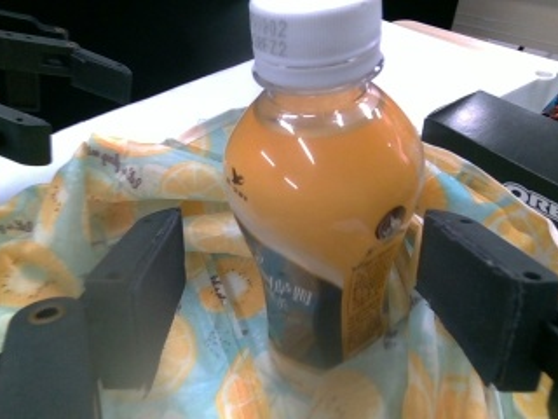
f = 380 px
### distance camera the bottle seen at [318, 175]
93 mm

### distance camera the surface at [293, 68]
84 mm

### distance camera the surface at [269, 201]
97 mm

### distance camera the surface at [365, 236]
100 mm

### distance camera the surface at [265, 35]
82 mm

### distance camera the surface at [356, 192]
94 mm

